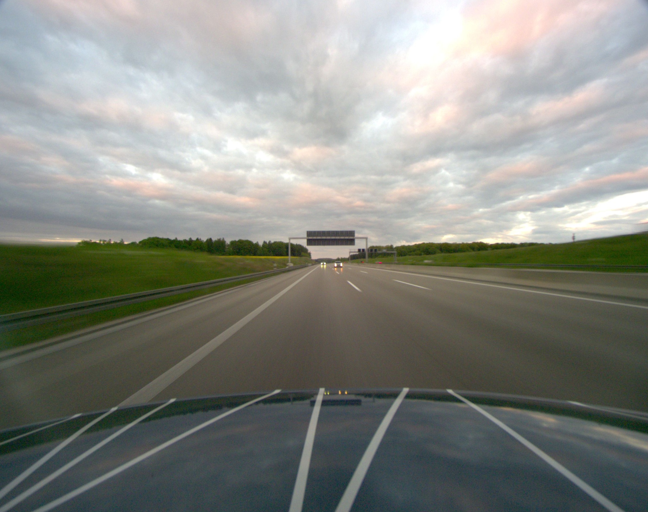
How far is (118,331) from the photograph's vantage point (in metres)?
6.45

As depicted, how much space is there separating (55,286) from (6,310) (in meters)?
1.88

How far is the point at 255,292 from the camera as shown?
14.1 metres

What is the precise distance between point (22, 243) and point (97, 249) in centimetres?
353

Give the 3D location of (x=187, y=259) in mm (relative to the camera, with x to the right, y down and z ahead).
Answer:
(-10144, 290, 18340)

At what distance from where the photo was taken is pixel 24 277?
7986 millimetres

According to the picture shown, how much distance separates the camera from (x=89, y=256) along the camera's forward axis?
1148 cm

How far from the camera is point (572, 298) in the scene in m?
9.42

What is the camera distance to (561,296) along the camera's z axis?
1001cm

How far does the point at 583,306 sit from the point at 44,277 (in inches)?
693

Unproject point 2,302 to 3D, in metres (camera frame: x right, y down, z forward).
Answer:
(-8.68, 1.25, 6.62)

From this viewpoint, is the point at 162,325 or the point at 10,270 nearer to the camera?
the point at 162,325

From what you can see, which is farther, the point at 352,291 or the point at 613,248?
the point at 613,248

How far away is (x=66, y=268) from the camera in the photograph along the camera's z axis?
9.53 m

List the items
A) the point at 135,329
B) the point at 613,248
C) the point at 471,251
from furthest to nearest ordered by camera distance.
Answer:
the point at 471,251
the point at 613,248
the point at 135,329

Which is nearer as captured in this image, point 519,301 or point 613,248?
point 519,301

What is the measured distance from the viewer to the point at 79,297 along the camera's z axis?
28.1ft

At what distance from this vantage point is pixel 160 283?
40.1ft

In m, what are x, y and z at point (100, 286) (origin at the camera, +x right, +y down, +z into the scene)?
(-8.75, 1.20, 9.64)

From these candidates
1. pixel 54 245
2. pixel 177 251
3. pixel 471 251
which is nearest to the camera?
pixel 54 245

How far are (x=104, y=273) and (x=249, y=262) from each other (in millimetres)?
24839

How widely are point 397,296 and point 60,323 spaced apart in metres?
10.7

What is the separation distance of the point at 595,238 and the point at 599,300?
38.1m
